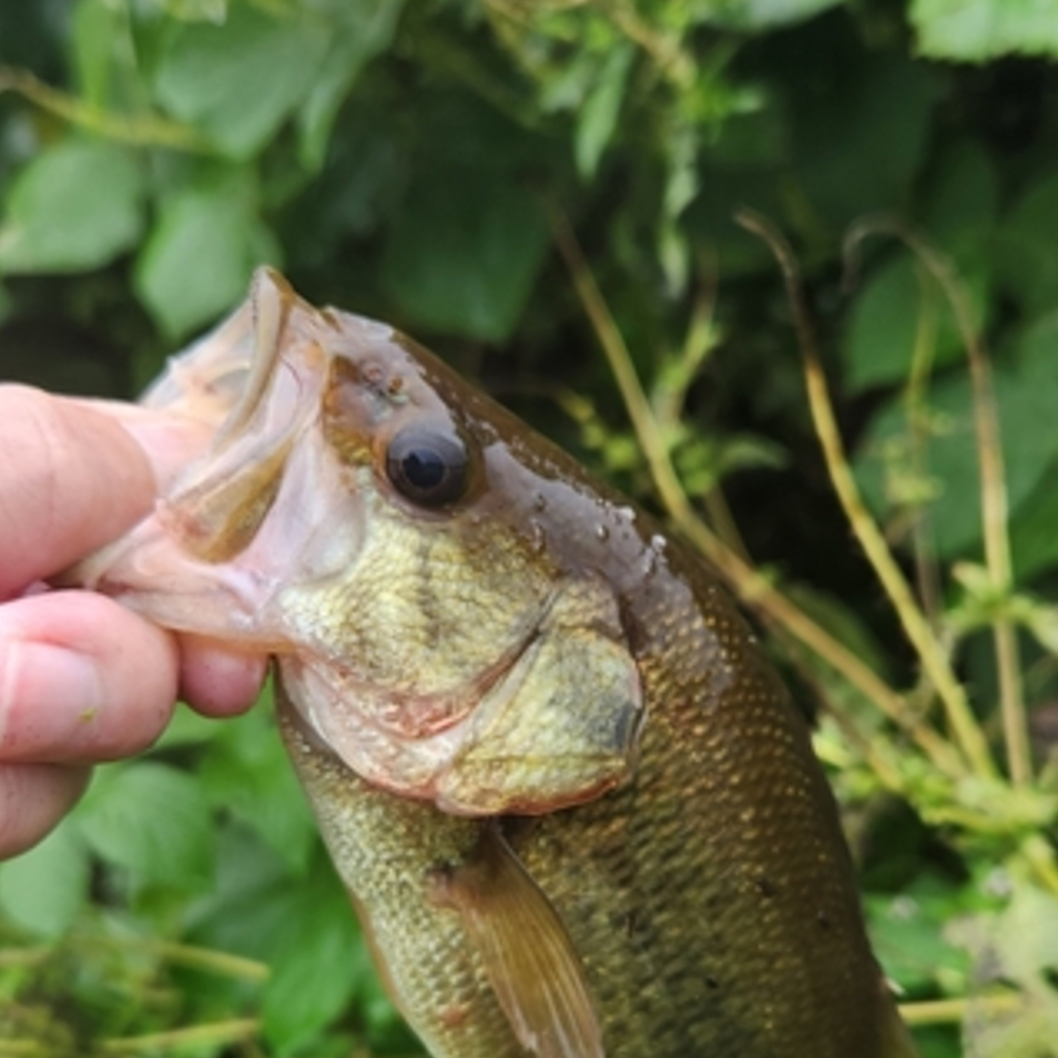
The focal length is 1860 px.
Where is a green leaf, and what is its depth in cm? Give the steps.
Pixel: (274, 64)
Endpoints: (174, 114), (397, 4)
Apparent span = √((397 - 174)² + (114 - 4)²) = 249 px
Physical span ≈ 5.5 cm
Distance from the camera = focal length × physical span / apparent span = 1860 × 5.5 / 249 = 41.1 cm
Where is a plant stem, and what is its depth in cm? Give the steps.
Pixel: (866, 520)
Endpoints: (746, 214), (979, 773)
Apparent span = √((979 - 746)² + (773 - 214)²) = 606 px
Physical span ≈ 12.3 cm
Distance from the camera = focal length × physical span / apparent span = 1860 × 12.3 / 606 = 37.8 cm
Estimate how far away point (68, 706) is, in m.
0.262
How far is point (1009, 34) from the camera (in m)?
0.360
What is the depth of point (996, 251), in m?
0.445
